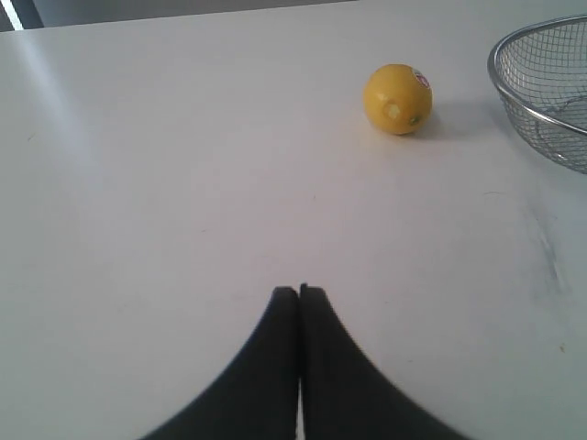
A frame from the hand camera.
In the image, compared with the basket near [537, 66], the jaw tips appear lower.
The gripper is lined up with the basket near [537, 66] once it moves 9 inches to the right and 2 inches up.
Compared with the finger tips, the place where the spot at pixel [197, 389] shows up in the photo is lower.
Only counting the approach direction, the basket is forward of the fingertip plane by 13 inches.
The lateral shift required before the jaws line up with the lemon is 3 inches to the right.
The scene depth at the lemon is 14 inches.
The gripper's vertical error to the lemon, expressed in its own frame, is 1 inch up.
